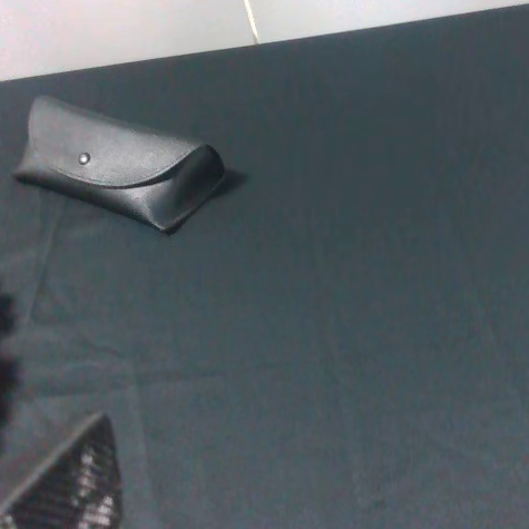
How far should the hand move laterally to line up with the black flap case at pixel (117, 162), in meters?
0.169 left

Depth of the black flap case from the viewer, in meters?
0.485

